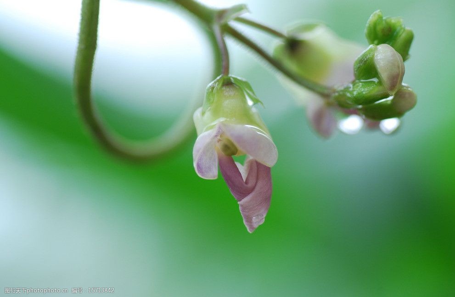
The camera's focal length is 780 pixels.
What's the hanging flower @ (x=235, y=139)'s width?
Answer: Around 9 millimetres
I'm curious how long the hanging flower @ (x=235, y=139) is.
Answer: Around 16 millimetres
I'd like the distance from the camera to the hanging flower @ (x=235, y=139).
Answer: Around 81 millimetres
